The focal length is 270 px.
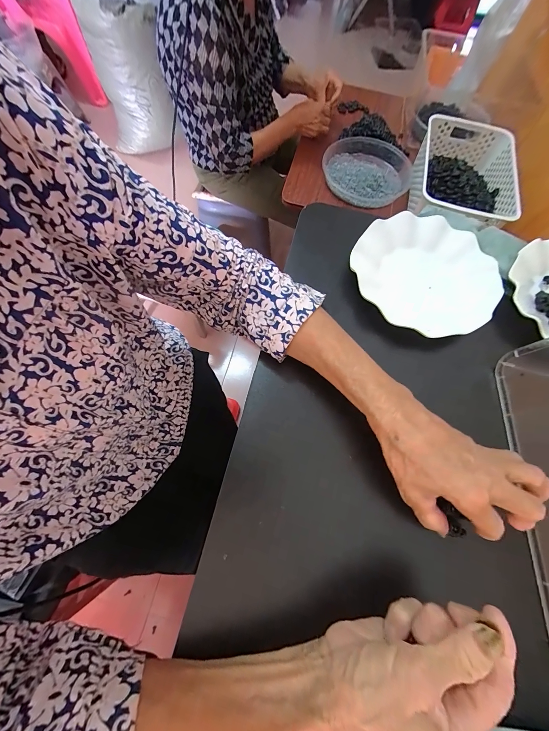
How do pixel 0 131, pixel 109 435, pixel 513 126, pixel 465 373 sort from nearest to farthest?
pixel 0 131, pixel 109 435, pixel 465 373, pixel 513 126

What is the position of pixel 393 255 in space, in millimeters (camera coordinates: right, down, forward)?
(166, -154, 380)

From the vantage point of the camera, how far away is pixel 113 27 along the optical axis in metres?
1.107

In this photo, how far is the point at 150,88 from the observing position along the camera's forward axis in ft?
4.361

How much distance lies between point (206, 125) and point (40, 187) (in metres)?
0.747

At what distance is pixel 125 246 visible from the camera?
0.203m

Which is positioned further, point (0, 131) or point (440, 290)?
point (440, 290)

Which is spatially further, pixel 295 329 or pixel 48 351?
pixel 295 329

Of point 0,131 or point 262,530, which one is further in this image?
point 262,530

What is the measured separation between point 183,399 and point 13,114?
0.315 m

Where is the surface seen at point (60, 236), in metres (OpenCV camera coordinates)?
(-0.144, -0.086, 0.182)

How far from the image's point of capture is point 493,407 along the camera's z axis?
15.49 inches

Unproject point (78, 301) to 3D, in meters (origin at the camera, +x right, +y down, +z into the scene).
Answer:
(-0.146, -0.048, 0.202)

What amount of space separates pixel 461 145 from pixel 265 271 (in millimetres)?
831

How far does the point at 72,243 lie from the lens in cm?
18.8

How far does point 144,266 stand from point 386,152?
89.4 cm

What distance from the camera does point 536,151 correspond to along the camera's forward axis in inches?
31.69

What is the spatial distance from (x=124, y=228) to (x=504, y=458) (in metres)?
0.351

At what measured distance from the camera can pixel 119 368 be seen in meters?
0.263

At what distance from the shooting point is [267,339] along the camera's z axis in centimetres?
28.6

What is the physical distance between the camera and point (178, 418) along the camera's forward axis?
38.9 cm

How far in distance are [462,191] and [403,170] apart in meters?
0.193

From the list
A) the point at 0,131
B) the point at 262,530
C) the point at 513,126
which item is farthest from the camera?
the point at 513,126
